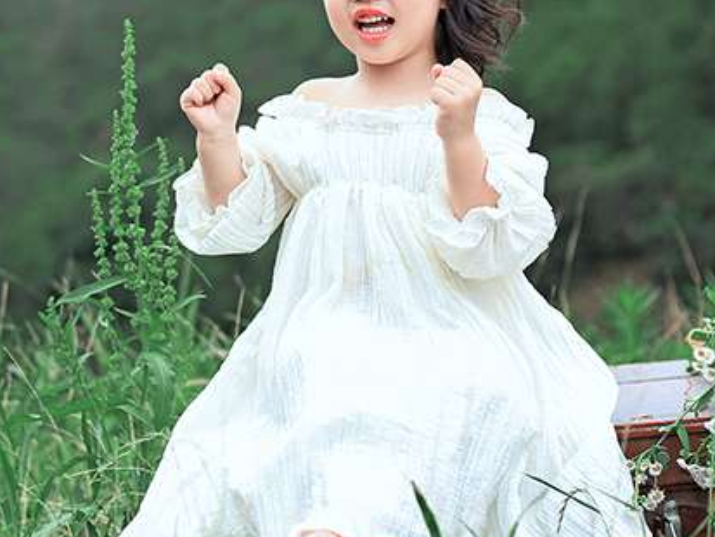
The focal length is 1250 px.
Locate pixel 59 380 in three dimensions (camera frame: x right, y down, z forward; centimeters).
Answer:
(-89, 33, 375)

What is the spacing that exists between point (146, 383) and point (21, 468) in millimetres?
345

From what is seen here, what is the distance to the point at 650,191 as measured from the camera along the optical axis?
10722 mm

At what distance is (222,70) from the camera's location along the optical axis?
233 cm

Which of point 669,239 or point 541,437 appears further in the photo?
point 669,239

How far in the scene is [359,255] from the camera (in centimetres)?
239

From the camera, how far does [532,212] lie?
227 cm

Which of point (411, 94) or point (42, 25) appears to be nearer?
point (411, 94)

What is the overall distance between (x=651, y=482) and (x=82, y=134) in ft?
40.6

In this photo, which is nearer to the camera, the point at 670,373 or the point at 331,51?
the point at 670,373

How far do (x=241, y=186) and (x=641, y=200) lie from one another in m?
8.64

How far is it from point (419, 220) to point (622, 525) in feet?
2.16

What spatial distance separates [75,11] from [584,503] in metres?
14.9

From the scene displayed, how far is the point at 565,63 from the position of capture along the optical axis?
1200 cm

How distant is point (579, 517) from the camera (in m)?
2.27

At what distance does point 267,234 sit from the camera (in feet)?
8.42

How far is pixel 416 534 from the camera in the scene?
6.93 ft

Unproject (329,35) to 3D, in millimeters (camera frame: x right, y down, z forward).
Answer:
(-274, -2297, 12162)

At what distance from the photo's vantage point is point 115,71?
565 inches

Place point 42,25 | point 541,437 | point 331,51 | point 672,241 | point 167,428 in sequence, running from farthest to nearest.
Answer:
point 42,25 > point 331,51 > point 672,241 > point 167,428 > point 541,437

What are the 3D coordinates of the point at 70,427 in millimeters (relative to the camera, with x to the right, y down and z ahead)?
(-799, 439, 3478)

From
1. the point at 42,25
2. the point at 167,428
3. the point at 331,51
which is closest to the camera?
the point at 167,428

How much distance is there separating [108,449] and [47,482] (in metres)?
0.25
